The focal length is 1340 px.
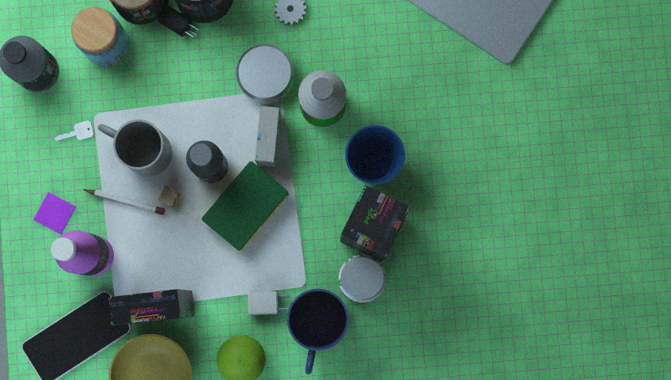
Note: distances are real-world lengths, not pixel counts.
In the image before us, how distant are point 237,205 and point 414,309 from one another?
0.302 meters

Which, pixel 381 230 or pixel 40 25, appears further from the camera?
pixel 40 25

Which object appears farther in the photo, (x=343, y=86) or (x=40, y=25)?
(x=40, y=25)

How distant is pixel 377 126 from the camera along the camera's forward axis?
6.248 feet

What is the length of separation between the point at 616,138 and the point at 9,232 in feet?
3.002

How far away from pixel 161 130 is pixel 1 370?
35.84 inches

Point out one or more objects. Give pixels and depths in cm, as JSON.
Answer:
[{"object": "bottle", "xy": [322, 99], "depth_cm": 184.4}, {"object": "mug", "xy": [140, 146], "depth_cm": 199.2}]

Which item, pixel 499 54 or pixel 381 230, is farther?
pixel 499 54

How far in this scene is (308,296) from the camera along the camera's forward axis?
1.976 metres

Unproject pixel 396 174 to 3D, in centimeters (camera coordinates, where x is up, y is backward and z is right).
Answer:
(2.2, -189.9, 8.6)

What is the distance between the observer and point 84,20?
190.4 centimetres

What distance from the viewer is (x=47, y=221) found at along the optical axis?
78.17 inches

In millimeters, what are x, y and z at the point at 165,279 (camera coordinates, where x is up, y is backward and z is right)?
(-133, -1979, -251)

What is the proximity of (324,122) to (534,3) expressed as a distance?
37.0cm

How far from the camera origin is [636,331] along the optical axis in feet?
6.484

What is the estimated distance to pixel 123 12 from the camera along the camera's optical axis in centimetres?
193.3

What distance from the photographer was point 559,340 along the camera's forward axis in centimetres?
197.5

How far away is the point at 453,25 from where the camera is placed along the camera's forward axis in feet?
6.573
